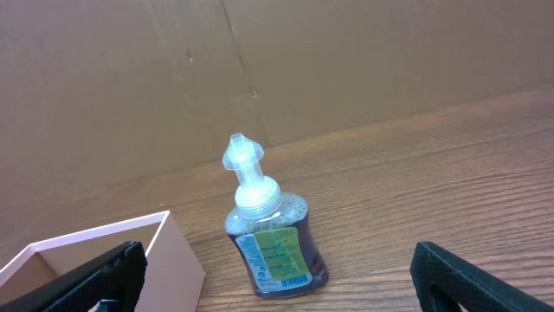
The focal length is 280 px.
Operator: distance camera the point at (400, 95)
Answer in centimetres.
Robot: Somewhere near 57.3 cm.
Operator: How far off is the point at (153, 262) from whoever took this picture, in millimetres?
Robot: About 256 mm from the camera.
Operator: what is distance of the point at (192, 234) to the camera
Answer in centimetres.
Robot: It's roughly 43.7 cm from the lens.
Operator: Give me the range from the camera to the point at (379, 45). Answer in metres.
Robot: Maybe 0.532 m.
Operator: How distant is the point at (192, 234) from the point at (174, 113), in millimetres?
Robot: It comes to 300 mm.
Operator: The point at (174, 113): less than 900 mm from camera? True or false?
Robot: True
